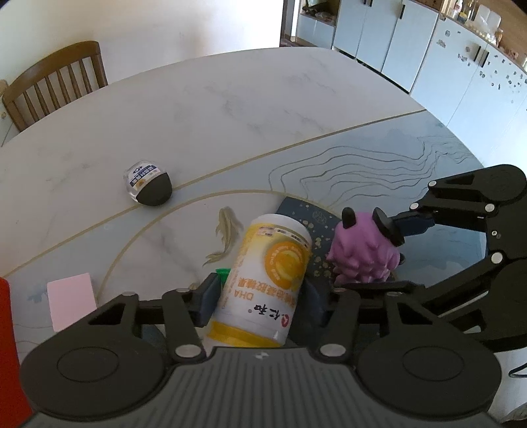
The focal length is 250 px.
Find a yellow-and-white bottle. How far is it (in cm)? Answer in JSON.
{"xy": [266, 280], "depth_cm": 12.7}
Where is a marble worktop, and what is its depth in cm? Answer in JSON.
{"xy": [231, 109], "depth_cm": 28.2}
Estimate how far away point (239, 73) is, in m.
0.338
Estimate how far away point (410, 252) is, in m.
0.192
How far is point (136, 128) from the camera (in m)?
0.259
